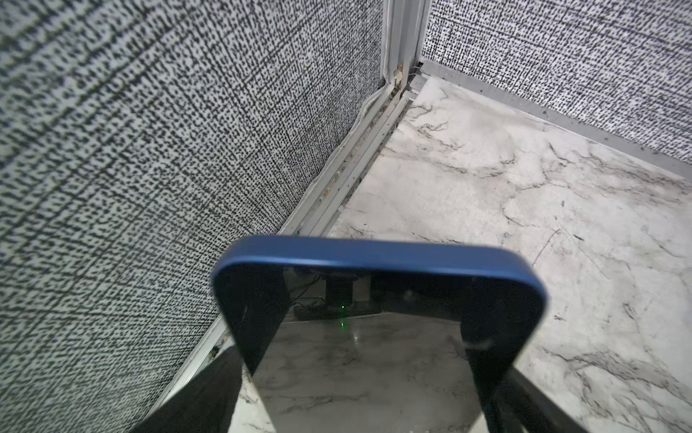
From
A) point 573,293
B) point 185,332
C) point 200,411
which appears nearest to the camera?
point 200,411

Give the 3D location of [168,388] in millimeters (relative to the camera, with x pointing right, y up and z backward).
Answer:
(-187, -154, -240)

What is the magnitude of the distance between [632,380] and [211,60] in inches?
14.22

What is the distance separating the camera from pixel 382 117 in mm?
327

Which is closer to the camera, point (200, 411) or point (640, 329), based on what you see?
point (200, 411)

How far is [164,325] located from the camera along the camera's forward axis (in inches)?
8.09

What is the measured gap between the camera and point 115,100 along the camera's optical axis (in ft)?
0.374

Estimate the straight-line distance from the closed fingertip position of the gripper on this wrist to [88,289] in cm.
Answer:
16.4

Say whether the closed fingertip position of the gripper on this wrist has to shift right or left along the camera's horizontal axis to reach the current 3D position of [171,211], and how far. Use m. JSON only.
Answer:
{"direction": "left", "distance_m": 0.125}

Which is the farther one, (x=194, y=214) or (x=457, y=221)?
(x=457, y=221)

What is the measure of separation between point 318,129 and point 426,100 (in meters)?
0.132

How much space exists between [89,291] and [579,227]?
0.377m

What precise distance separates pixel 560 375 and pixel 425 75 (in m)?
0.334

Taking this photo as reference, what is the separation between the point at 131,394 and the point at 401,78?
0.434m

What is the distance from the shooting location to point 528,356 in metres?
0.192

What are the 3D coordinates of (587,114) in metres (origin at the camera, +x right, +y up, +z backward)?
(0.270, 0.118, -0.282)

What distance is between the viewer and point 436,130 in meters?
0.270

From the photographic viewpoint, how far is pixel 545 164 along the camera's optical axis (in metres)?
0.250

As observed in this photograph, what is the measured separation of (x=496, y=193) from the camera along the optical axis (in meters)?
0.241

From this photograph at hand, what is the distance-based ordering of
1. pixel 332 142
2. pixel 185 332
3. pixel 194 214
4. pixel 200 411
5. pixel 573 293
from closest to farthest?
pixel 200 411
pixel 194 214
pixel 573 293
pixel 185 332
pixel 332 142

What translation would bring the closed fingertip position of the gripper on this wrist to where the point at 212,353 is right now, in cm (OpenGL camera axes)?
(-14.8, -7.6, -15.6)

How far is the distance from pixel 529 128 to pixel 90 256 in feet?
1.252

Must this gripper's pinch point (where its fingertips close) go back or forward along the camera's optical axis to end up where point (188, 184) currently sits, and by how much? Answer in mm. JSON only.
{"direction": "forward", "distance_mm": 73}

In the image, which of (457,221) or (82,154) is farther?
(457,221)

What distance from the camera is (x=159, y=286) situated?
0.603 ft

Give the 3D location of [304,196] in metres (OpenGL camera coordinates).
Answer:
(-0.064, 0.029, -0.301)

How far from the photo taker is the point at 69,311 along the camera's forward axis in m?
0.138
